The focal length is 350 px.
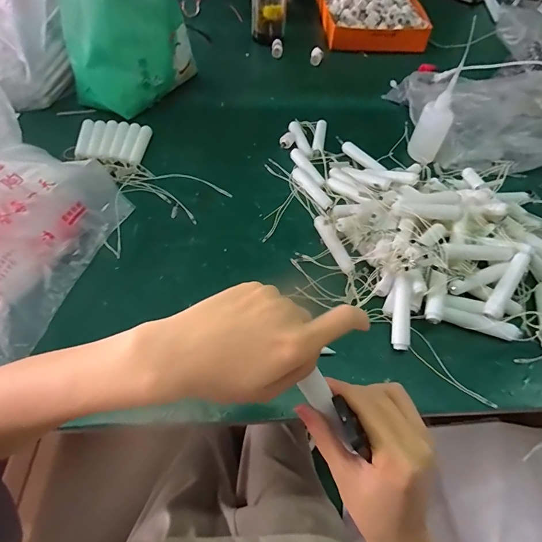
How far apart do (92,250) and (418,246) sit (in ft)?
1.365

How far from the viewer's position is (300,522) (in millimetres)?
502

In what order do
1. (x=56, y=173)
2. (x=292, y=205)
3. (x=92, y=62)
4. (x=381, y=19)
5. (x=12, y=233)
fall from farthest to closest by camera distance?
(x=381, y=19) > (x=92, y=62) > (x=292, y=205) > (x=56, y=173) > (x=12, y=233)

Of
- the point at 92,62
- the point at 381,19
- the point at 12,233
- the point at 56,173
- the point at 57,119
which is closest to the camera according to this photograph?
the point at 12,233

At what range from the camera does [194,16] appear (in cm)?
89.7

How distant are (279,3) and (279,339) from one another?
33.21 inches

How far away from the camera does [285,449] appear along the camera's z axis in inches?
23.01

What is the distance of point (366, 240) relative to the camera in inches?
17.43

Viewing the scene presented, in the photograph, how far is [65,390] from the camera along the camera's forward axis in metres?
0.216

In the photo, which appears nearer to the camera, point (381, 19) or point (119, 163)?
point (119, 163)

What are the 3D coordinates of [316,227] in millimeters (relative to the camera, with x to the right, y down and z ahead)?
(62, -60, 483)

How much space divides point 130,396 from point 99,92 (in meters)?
0.604

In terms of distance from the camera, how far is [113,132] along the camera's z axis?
0.606 meters

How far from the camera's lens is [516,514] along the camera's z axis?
1.543ft

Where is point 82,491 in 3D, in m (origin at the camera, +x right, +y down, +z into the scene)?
(-0.327, 0.383, 0.611)

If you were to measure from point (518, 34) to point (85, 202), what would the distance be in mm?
751

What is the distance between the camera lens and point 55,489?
0.607m

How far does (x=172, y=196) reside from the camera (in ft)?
1.778

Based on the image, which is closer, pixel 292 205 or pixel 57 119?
pixel 292 205

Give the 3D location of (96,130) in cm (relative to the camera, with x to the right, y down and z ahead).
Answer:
(-30.1, -24.2, 60.6)

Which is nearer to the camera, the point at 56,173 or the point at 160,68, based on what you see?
the point at 56,173

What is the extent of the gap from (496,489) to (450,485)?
0.106 meters

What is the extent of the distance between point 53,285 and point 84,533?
437mm
